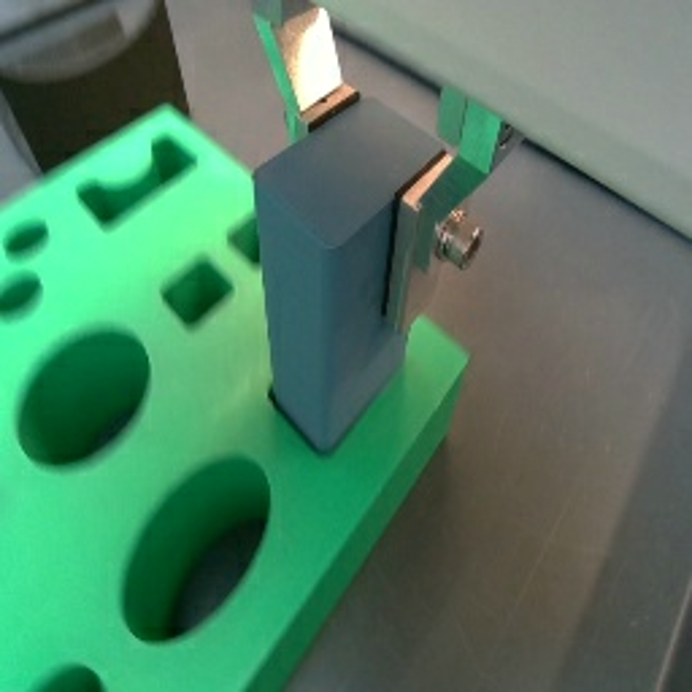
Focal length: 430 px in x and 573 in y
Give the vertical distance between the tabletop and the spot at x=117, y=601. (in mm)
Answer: Its height is 50 mm.
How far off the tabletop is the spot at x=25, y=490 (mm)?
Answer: It's 50 mm up.
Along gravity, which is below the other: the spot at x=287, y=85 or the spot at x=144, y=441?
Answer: It's the spot at x=144, y=441.
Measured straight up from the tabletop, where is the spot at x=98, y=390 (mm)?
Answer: Its height is 21 mm.
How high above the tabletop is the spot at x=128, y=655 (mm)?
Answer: It's 50 mm up.
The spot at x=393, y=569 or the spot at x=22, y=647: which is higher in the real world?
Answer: The spot at x=22, y=647 is higher.
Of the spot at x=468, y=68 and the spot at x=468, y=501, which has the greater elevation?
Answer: It's the spot at x=468, y=68.
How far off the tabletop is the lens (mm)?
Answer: It's 195 mm up.
